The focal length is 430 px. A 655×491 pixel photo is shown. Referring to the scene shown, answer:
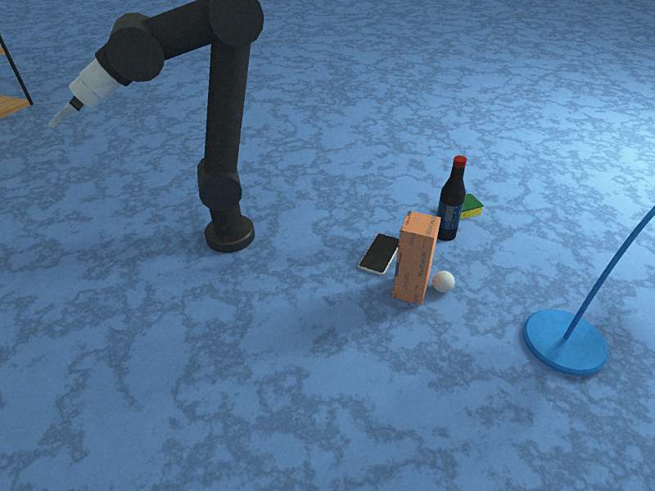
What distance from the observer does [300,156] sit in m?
1.499

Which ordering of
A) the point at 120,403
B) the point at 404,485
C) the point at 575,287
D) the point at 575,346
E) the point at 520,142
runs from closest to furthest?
the point at 404,485 → the point at 120,403 → the point at 575,346 → the point at 575,287 → the point at 520,142

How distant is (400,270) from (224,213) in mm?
457

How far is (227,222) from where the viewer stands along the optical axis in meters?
1.096

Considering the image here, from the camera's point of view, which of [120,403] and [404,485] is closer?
[404,485]

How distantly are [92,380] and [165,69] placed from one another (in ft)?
5.842

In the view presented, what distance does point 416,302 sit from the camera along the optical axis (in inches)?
38.79

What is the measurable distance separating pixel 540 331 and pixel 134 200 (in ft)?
3.790

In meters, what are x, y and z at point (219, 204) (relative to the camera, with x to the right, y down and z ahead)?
(-0.260, -0.097, 1.036)

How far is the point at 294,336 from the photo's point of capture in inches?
36.41

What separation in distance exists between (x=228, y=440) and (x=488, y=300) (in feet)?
2.061

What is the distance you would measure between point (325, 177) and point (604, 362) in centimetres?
89.5

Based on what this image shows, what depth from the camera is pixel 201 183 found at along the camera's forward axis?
99.6 centimetres

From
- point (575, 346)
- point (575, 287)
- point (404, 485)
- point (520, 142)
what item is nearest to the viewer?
point (404, 485)

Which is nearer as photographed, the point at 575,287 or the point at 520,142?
the point at 575,287

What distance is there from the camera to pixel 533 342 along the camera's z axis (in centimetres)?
88.2

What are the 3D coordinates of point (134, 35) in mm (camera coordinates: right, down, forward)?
(-351, -382, 787)

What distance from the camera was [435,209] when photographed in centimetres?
125.8

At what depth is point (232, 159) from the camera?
3.264 feet

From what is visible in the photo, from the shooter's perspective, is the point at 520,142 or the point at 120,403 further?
the point at 520,142

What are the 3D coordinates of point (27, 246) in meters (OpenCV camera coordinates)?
(-0.807, 0.003, 1.163)

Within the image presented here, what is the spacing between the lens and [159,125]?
170.0 centimetres

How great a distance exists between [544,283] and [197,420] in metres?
0.822
